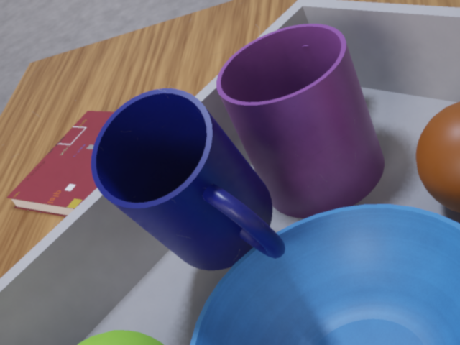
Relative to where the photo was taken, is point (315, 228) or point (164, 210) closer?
point (164, 210)

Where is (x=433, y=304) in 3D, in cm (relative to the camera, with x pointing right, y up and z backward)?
(10.7, -6.9, -39.3)

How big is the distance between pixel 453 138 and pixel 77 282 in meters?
0.24

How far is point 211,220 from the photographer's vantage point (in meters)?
0.40

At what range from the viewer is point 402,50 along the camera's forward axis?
0.53 metres

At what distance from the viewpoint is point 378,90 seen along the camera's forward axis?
0.57 metres

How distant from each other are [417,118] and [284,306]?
0.615 ft

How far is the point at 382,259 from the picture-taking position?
41.5cm

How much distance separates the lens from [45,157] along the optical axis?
2.203ft

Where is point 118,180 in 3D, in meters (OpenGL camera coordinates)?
(-0.061, -0.004, -0.413)

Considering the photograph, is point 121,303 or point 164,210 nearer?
point 164,210

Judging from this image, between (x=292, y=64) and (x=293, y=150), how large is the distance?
0.08 m

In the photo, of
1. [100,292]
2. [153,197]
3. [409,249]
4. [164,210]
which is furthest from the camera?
[100,292]

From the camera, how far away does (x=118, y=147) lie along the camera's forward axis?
413mm

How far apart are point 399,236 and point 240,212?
99mm

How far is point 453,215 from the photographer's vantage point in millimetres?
449

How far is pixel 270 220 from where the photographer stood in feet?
1.46

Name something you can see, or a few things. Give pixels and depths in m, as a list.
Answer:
- mug (163, 160): 0.448 m
